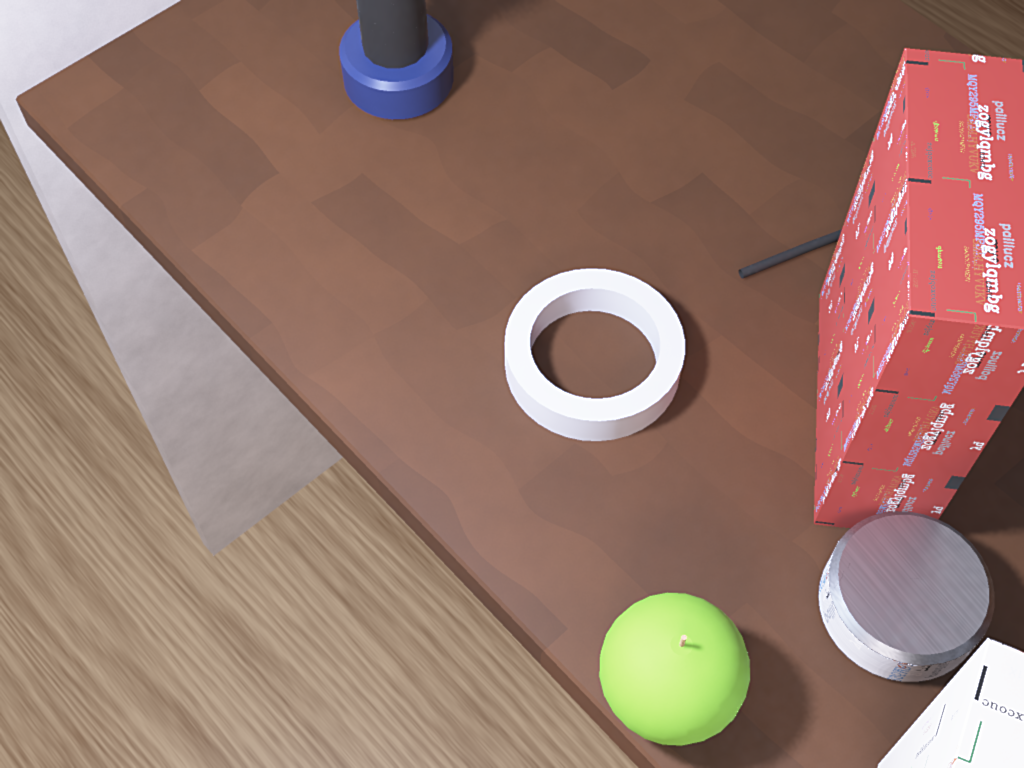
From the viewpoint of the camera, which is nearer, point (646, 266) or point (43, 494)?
point (646, 266)

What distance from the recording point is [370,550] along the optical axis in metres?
1.566

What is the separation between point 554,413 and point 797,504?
0.476ft

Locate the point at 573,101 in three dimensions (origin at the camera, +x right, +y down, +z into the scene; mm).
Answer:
(41, -190, 914)

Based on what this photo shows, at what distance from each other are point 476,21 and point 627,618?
47.2 cm

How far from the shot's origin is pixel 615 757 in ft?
4.740

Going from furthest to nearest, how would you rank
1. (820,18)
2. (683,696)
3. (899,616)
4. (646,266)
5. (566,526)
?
1. (820,18)
2. (646,266)
3. (566,526)
4. (899,616)
5. (683,696)

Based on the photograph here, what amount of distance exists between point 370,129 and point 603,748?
0.805 meters

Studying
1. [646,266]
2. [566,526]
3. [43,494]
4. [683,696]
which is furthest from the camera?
[43,494]

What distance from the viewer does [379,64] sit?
2.892ft

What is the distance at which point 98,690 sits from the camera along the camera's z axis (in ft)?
4.860

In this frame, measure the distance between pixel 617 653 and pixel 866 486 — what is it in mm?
162

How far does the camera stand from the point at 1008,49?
1965 millimetres

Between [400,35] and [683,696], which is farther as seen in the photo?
[400,35]

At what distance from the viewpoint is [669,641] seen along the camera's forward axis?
2.131 ft

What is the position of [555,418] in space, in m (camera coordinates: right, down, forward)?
(0.025, 0.020, 0.771)

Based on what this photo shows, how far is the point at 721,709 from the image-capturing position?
650 mm

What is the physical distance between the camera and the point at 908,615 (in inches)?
27.23

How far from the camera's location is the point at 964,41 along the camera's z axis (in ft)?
6.472

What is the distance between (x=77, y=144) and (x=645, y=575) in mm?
470

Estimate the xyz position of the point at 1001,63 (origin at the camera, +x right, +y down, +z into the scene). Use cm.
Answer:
(23.3, -15.2, 64.7)

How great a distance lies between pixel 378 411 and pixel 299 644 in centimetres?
78.2

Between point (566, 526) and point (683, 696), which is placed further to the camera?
point (566, 526)
